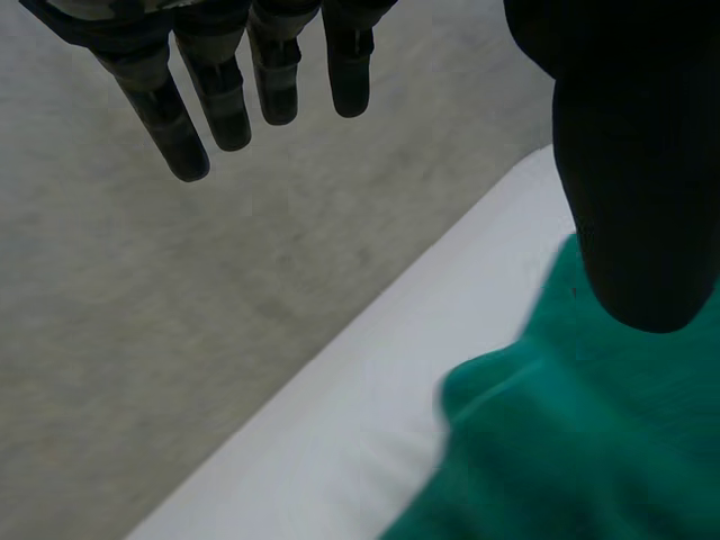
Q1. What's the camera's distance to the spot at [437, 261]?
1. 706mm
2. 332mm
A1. 1

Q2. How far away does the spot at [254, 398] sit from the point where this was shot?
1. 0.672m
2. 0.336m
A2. 1

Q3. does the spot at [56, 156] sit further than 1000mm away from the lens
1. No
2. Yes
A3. 1

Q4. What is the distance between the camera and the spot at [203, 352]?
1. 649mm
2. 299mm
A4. 1

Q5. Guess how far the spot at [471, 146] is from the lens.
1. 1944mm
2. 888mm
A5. 2

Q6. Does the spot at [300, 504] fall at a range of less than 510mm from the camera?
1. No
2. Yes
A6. 2

